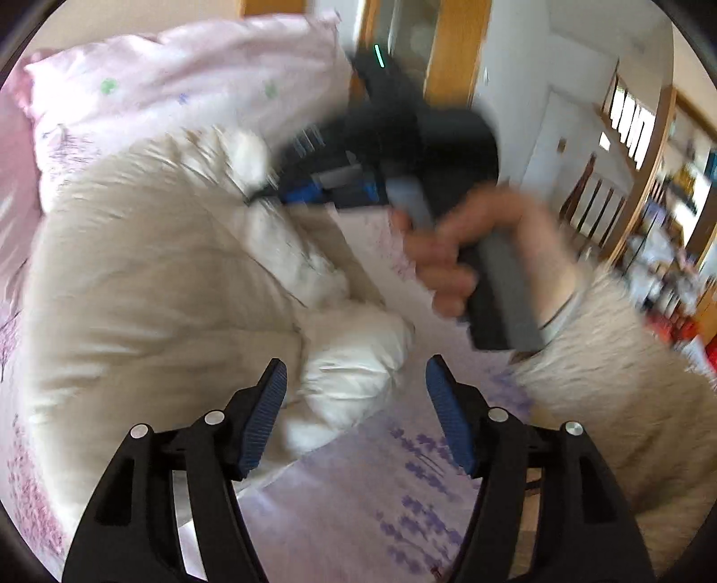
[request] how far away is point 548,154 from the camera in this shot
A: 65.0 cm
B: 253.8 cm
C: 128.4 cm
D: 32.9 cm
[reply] B: 253.8 cm
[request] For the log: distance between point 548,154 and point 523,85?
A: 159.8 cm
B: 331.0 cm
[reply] A: 159.8 cm
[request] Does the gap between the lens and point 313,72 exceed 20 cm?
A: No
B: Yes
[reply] B: Yes
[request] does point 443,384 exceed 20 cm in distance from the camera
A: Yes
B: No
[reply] B: No
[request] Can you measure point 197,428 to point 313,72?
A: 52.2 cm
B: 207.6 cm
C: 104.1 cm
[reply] A: 52.2 cm
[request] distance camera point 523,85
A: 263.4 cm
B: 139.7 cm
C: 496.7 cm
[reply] B: 139.7 cm
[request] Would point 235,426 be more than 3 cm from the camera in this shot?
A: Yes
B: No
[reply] A: Yes
